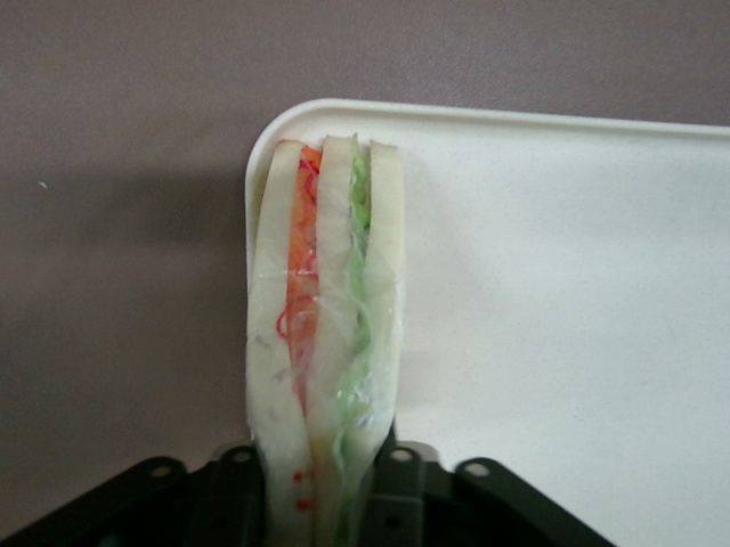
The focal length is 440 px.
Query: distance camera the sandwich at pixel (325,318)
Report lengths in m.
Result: Around 0.116 m
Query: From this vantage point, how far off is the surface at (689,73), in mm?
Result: Around 181 mm
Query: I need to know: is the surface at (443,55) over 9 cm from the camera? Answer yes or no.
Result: Yes
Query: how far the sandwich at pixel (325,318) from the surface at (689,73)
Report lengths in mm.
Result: Around 184 mm
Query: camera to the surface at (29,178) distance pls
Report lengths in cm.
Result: Around 17.9 cm
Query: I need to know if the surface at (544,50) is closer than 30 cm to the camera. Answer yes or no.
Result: Yes
